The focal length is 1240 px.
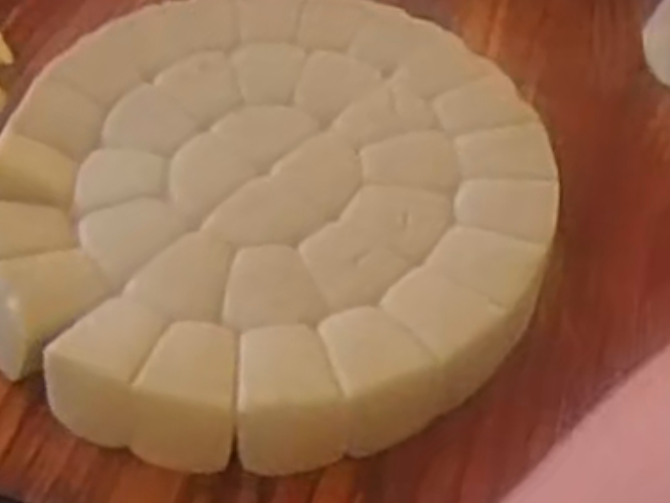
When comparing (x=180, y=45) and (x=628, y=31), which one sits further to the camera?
(x=628, y=31)

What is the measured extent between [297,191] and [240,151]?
0.05m

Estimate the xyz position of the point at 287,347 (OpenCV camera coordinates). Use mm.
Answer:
(-23, 47, 605)

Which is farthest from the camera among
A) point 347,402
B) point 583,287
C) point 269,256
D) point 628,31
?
point 628,31

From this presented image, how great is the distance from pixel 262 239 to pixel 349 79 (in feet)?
0.45

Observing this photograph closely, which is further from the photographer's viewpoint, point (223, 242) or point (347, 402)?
point (223, 242)

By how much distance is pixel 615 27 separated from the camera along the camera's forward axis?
2.786ft

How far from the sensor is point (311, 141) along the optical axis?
70.4 cm

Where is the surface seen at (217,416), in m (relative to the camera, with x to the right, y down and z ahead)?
(-0.055, 0.078, 0.585)

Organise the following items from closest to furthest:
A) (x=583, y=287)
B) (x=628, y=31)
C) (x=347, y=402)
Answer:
1. (x=347, y=402)
2. (x=583, y=287)
3. (x=628, y=31)

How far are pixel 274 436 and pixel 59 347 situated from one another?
0.11m

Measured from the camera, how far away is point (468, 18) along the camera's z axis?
34.55 inches

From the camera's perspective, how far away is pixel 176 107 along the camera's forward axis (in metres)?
0.73

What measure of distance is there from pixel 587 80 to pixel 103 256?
342 millimetres

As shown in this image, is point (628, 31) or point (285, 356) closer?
point (285, 356)

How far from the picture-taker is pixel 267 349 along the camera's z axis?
0.60 meters

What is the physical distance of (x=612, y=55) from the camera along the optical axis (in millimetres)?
824

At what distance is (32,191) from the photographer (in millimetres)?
677

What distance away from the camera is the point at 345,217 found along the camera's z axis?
65.7 cm

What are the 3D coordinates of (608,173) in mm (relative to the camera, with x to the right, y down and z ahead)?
(164, -47, 758)

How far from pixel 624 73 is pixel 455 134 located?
0.526 feet

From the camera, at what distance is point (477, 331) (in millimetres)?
610

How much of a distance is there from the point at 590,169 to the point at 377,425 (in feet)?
0.81
